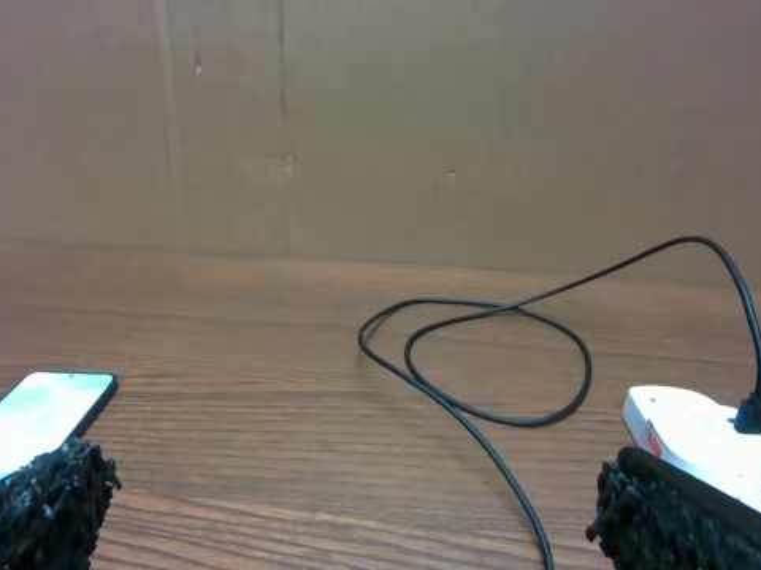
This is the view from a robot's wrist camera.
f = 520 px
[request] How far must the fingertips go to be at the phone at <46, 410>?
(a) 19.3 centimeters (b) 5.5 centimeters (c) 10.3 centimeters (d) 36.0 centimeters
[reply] d
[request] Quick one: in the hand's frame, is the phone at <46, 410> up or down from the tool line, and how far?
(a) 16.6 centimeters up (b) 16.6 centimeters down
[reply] b
